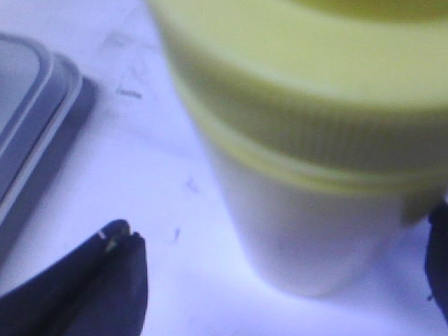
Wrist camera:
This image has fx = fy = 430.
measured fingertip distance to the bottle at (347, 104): 63 mm
